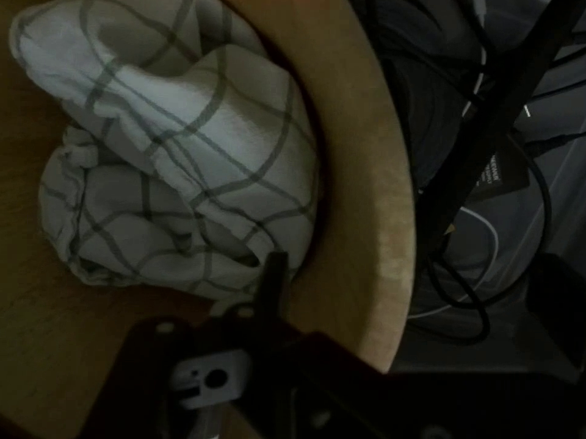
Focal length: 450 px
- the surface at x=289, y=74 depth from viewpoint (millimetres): 231
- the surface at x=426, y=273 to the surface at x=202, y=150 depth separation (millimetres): 201
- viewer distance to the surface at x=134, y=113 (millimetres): 223
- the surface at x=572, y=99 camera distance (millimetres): 373
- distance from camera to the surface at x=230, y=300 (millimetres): 286
